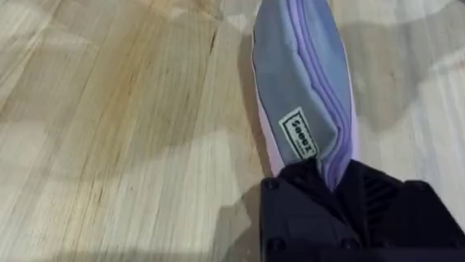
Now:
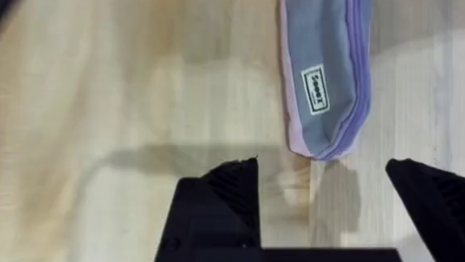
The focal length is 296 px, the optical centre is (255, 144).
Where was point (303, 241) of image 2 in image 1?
out of view
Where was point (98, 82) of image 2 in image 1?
[16, 120]
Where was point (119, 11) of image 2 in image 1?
[69, 46]
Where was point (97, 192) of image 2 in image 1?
out of view
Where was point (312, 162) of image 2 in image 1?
hidden
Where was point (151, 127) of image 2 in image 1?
[78, 185]
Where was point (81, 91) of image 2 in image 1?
out of view
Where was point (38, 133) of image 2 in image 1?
out of view
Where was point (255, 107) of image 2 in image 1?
[224, 171]
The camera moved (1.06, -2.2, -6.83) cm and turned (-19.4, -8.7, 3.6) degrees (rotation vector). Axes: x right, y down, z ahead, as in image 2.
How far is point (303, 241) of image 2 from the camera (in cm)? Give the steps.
In image 1: out of view, so can't triangulate
Estimated depth ≈ 30.2 cm
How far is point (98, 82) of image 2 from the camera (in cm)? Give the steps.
In image 1: (16, 120)
Lens distortion: small
Without the rotation = (16, 120) rotated by (19.4, 8.7, -3.6) degrees = (64, 34)
Disparity in y = 34 - 82 = -48 px
Pixels from centre = 34 - 144 = -110 px
Depth = (focal length × move down - pixels from centre × move ahead) / disparity = (296 × (-2.2) - (-110) × (-6.83)) / (-48) = (-651.2 - 751.3) / (-48) = -1402.5 / (-48) = 29.2 cm
